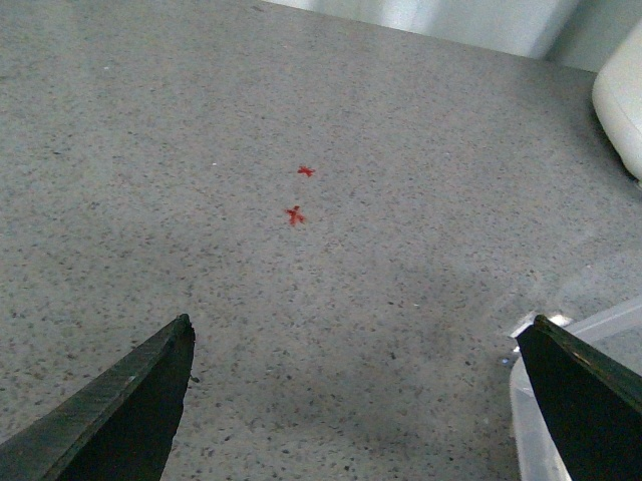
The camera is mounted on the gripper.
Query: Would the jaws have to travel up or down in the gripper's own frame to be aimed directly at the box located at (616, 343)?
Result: Move the gripper down.
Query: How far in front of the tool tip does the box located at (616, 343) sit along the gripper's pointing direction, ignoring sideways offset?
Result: 10.8 centimetres ahead.
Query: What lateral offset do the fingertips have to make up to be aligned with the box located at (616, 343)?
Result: Best guess: 17.8 centimetres right.
